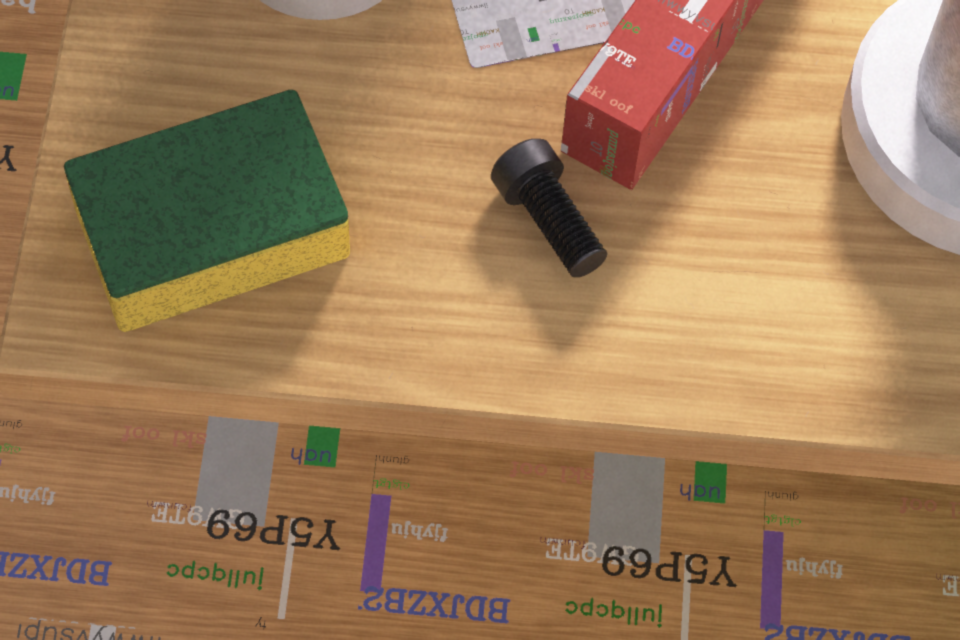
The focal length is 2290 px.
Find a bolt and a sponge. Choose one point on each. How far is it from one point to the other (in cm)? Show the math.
Bolt: at (548, 203), depth ≈ 102.0 cm
Sponge: at (208, 209), depth ≈ 99.5 cm
Gap across the image ≈ 14.8 cm
Depth gap = 102.0 - 99.5 = 2.5 cm
Total distance = sqrt(gap across the image^2 + depth gap^2) = sqrt(14.8^2 + 2.5^2) = 15.0 cm
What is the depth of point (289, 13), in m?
1.086
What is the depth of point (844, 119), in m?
1.057
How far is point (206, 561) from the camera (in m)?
1.713
